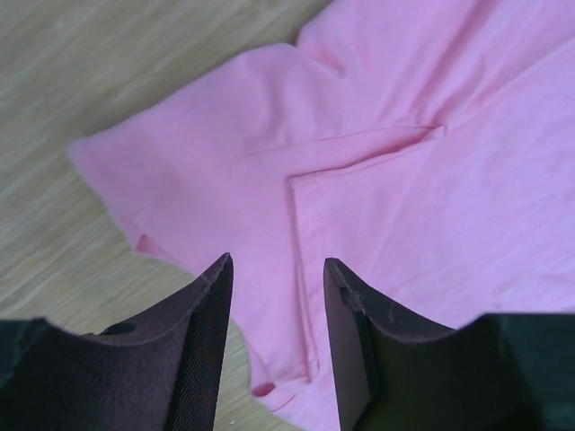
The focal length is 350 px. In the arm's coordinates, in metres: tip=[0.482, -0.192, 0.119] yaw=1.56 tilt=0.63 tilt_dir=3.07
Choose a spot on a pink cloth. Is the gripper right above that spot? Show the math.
Pink cloth: at (398, 144)
Going straight down, the gripper lands at: (274, 209)
Error right in the picture ~ 0.085 m
Error up in the picture ~ 0.045 m
Picture right, in the arm's axes = (cos(yaw), sin(yaw)) = (cos(1.56), sin(1.56)) = (0.011, 1.000)
Picture up, in the arm's axes = (-sin(yaw), cos(yaw)) = (-1.000, 0.011)
Move = error right * picture right + error up * picture up = 0.085 * (0.011, 1.000) + 0.045 * (-1.000, 0.011) = (-0.044, 0.085) m
New position = tip + move = (0.482, -0.192) + (-0.044, 0.085) = (0.438, -0.107) m
Distance to move = sqrt((-0.044)**2 + 0.085**2) = 0.096 m
Lined up (within 0.02 m)? 0.096 >= 0.02, so no
